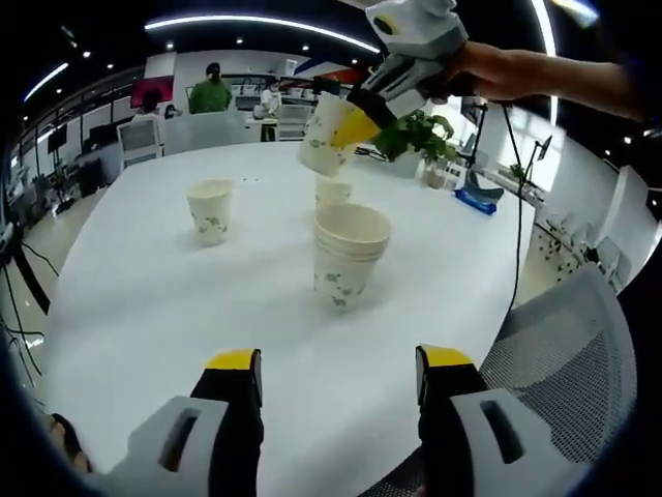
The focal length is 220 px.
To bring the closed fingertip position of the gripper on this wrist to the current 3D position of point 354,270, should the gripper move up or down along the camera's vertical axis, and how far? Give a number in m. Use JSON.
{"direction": "up", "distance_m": 0.030}

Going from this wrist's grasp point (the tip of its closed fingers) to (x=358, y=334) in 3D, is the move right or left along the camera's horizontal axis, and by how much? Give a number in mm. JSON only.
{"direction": "right", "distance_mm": 26}

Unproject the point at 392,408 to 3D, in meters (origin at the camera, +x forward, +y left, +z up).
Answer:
(0.153, -0.050, -0.143)

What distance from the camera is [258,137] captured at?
2.506 metres

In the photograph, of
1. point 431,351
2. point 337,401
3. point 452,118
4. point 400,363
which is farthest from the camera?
point 452,118

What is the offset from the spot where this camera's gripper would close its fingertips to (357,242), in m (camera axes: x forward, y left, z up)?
(0.055, -0.020, 0.055)

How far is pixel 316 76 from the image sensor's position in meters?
4.417

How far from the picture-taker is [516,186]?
2474 mm

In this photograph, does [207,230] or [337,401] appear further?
[207,230]

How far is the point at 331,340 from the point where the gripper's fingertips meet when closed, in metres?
0.094

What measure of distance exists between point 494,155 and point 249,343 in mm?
5768

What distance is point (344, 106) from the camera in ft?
0.591

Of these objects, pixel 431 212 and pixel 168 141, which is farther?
pixel 168 141

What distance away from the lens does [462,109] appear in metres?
1.481

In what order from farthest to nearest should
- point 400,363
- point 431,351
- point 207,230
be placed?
point 207,230 > point 400,363 > point 431,351

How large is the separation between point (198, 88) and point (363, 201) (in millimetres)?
2317

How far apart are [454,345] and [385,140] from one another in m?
0.764

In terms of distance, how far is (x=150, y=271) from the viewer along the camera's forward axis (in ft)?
0.733

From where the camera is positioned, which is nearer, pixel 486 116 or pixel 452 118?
pixel 486 116

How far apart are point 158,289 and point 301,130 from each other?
3.210m

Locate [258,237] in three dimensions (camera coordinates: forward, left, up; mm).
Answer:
(331, 124, 17)

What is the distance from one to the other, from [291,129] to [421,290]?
312.7 centimetres

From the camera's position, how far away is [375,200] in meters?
0.536

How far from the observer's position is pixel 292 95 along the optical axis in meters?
4.378

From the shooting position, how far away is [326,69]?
14.489ft

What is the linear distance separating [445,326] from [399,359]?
3.32 inches

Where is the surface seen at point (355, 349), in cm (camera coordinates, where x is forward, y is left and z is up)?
(20.3, -1.9, -10.1)
